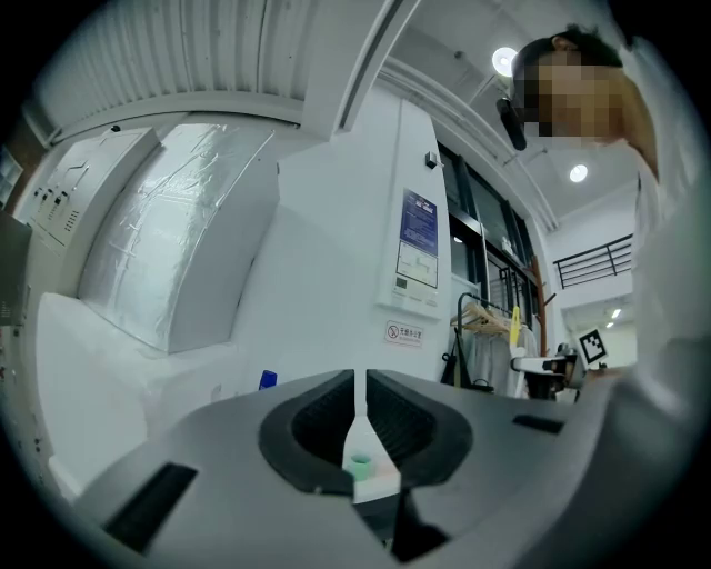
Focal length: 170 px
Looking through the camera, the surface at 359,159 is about 103.3 cm away.
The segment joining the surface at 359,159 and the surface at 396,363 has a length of 134.0 cm.
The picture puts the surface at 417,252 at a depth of 94.5 cm.
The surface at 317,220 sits 81.0 cm from the camera.
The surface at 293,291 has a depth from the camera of 69.2 cm.
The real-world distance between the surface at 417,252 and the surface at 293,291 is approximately 71.2 cm.
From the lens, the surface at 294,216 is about 76.9 cm away.
